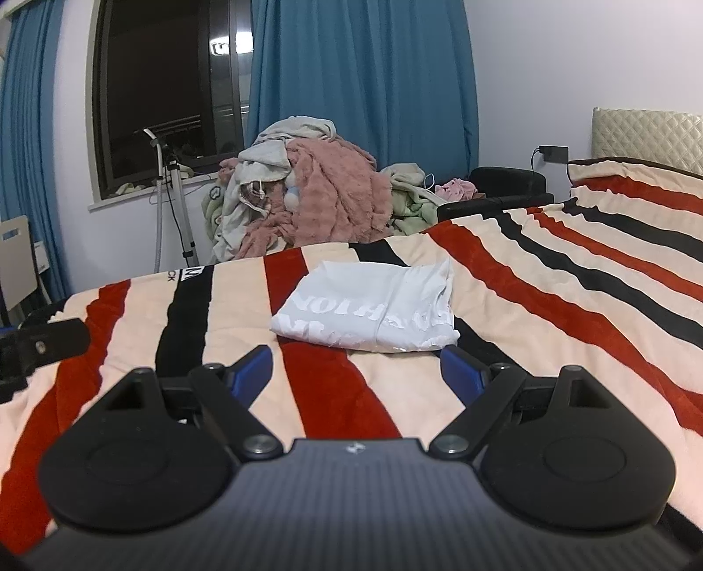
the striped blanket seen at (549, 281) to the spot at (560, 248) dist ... 0.22 meters.
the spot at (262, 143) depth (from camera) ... 1.35 meters.
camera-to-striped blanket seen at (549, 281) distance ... 0.57 meters.
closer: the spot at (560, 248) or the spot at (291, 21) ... The spot at (560, 248).
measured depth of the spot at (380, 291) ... 0.51 meters.
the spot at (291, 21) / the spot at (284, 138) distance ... 0.81 meters.
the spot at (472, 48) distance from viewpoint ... 1.74 meters.
